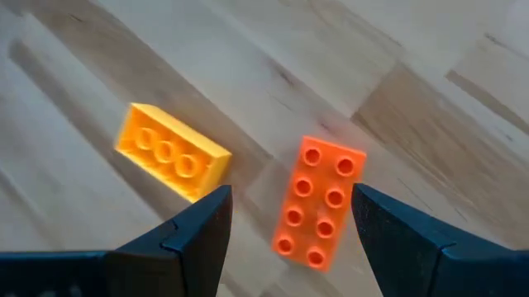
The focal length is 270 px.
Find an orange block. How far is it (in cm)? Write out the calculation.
Pixel: (329, 164)
Edges: (300, 262), (335, 144)
Size in pixels = √((335 - 300)² + (262 - 144)²) = 123 px
Actual size ≈ 6.3 cm
Distance = focal length · actual size / size in pixels = 270 · 6.3 / 123 = 13.8 cm
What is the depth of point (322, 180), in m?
0.132
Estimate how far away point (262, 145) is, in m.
0.161
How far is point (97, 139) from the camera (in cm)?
19.8
